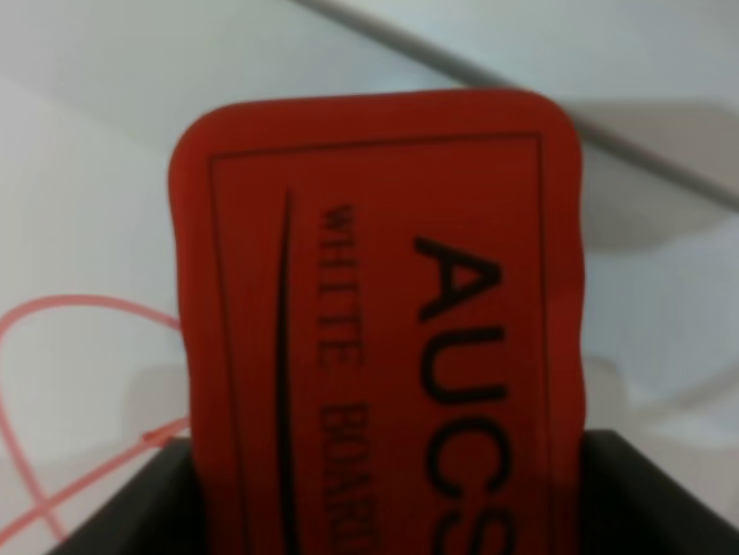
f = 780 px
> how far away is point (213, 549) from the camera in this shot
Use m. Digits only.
0.081
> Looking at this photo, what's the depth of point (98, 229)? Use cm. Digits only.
17.5
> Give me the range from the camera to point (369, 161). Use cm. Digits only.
9.0
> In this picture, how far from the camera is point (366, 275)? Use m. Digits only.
0.090
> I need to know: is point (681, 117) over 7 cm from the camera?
yes
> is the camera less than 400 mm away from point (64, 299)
yes
